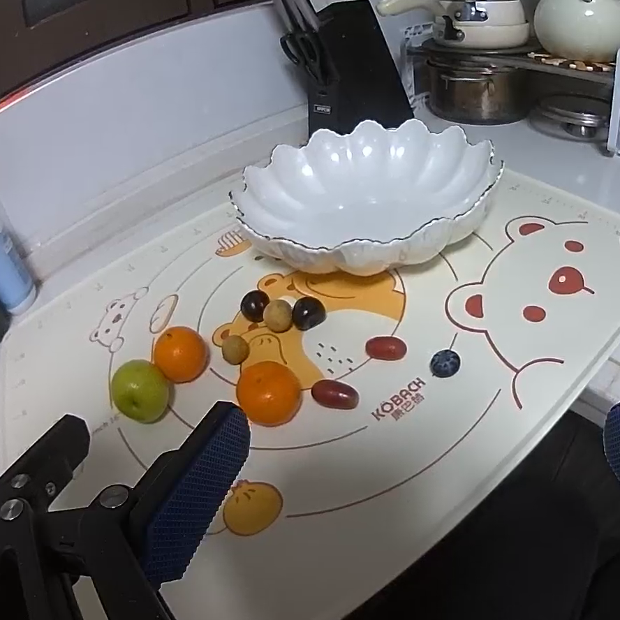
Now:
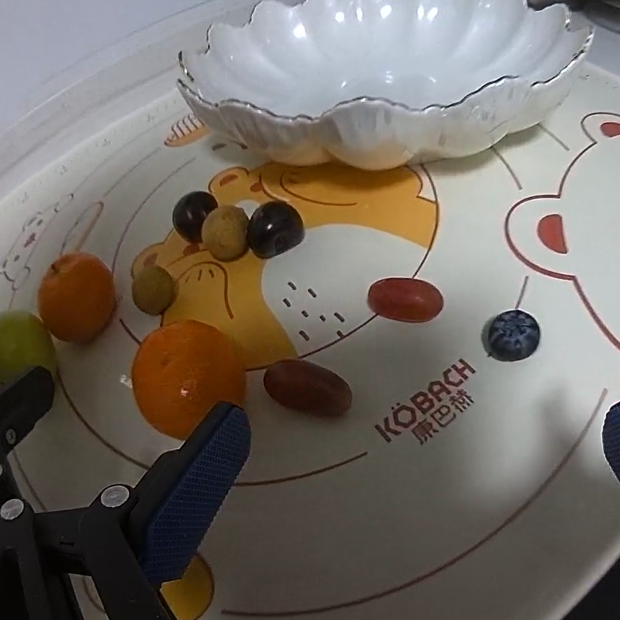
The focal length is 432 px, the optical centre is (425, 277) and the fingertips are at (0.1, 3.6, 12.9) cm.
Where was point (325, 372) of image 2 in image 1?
[345, 385]
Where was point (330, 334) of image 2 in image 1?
[345, 369]
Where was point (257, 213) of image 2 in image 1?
[297, 304]
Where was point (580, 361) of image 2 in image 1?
[485, 375]
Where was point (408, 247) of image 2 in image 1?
[387, 320]
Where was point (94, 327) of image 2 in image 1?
[195, 372]
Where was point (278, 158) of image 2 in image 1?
[304, 270]
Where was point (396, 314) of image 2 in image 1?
[381, 356]
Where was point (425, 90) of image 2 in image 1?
[397, 214]
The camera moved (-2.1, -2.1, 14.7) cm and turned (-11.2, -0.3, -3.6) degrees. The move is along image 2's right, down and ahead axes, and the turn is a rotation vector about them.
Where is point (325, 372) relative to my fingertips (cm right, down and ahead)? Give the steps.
In image 1: (345, 385)
Lens distortion: small
Without the rotation = (345, 385) rotated by (11.2, 0.3, 3.6) degrees = (346, 293)
Disparity in y = 293 - 372 = -79 px
Pixels from centre = 293 - 277 = 16 px
Depth = (focal length * move down - pixels from centre * move ahead) / disparity = (432 * (-2.1) - 16 * 14.7) / (-79) = (-907.2 - 235.2) / (-79) = -1142.4 / (-79) = 14.5 cm
Right of the camera ≈ -3.5 cm
Down from the camera ≈ 3.3 cm
Offset = (right, down, depth) - fingertips = (-3.5, 3.3, 14.5) - (0.1, 3.6, 12.9) = (-3.6, -0.3, 1.6) cm
Would the fingertips close on that exact spot? no
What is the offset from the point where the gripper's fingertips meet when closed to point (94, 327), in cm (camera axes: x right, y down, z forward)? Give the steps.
In image 1: (195, 372)
Lens distortion: too large to triangulate
Depth ≈ 16.5 cm
Right of the camera ≈ -16.3 cm
Down from the camera ≈ 2.4 cm
Offset = (right, down, depth) - fingertips = (-16.3, 2.4, 16.5) - (0.1, 3.6, 12.9) = (-16.4, -1.2, 3.6) cm
Would the fingertips close on that exact spot? no
